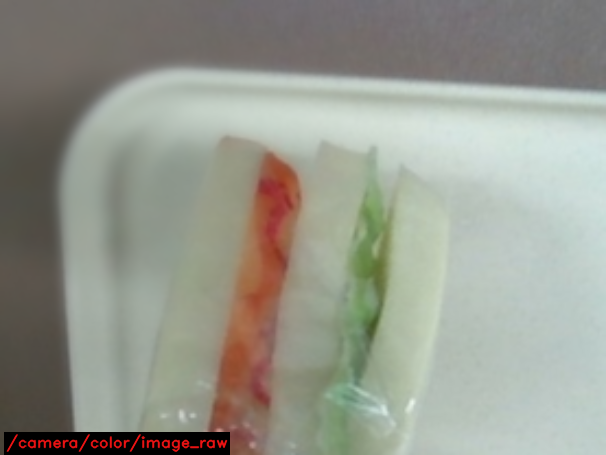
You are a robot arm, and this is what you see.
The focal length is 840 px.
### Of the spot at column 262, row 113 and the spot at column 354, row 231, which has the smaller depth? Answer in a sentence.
Between the spot at column 262, row 113 and the spot at column 354, row 231, the one closer to the camera is the spot at column 354, row 231.

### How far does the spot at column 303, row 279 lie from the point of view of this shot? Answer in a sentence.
The photo places the spot at column 303, row 279 at a depth of 0.158 meters.

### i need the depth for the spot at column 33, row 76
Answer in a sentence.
The range from the camera to the spot at column 33, row 76 is 0.236 meters.

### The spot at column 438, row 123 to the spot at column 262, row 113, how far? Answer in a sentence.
The spot at column 438, row 123 and the spot at column 262, row 113 sit about 0.046 meters from each other.

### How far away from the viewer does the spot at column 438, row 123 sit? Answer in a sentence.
The camera sees the spot at column 438, row 123 at a depth of 0.220 meters.

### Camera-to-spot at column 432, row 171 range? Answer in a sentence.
The spot at column 432, row 171 lies at roughly 0.222 meters from the camera.

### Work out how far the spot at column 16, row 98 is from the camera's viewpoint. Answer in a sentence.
In this image, the depth of the spot at column 16, row 98 is roughly 0.238 meters.

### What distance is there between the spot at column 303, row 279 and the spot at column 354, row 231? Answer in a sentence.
In the real scene, the spot at column 303, row 279 and the spot at column 354, row 231 are separated by 0.015 meters, point to point.

